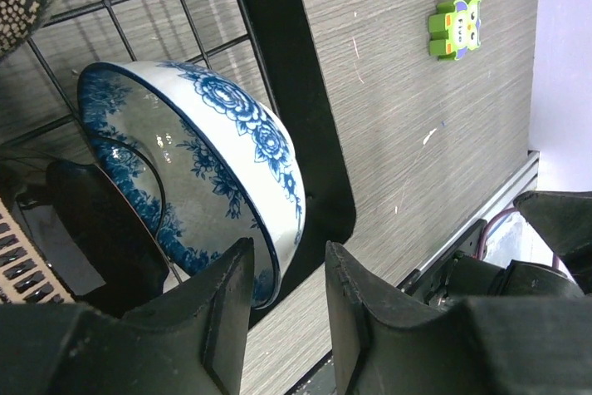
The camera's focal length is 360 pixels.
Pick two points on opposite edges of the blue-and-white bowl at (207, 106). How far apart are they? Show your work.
Actual size ≈ 8.6 cm
Edges: (143, 61), (280, 279)
Apparent size = √((280 - 143)² + (279 - 61)²) = 257 px
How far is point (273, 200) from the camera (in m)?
0.117
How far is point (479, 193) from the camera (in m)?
0.508
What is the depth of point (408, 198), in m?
0.392
